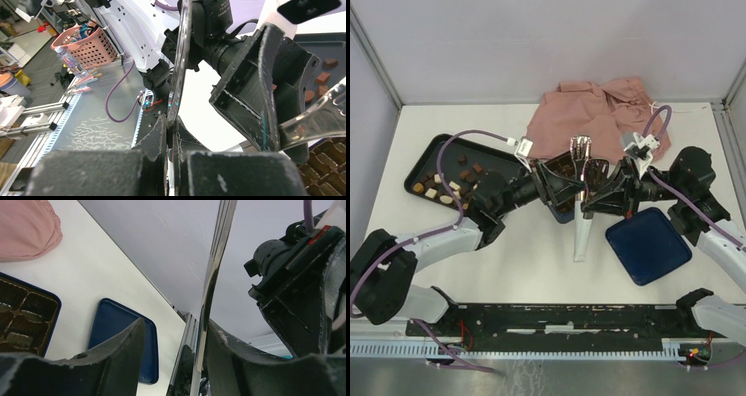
Input: Report fingertip-to-dark blue box @ [58, 310] range. Report lengths in millimeters. No need to be exact.
Output: Around 230 mm, I'd say.
